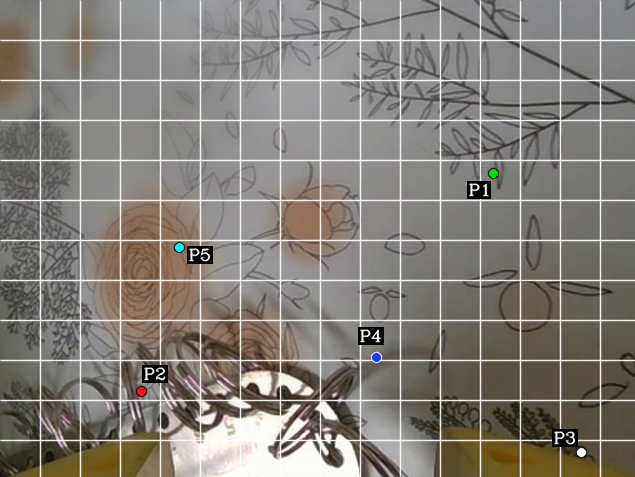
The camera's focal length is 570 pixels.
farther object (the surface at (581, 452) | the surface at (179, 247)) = surface at (179, 247)
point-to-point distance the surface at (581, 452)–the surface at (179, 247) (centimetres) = 10.1
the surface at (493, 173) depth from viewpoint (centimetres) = 10.8
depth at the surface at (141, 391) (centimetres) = 15.2
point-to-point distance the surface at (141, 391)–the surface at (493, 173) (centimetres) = 10.6
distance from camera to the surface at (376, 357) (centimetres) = 11.8
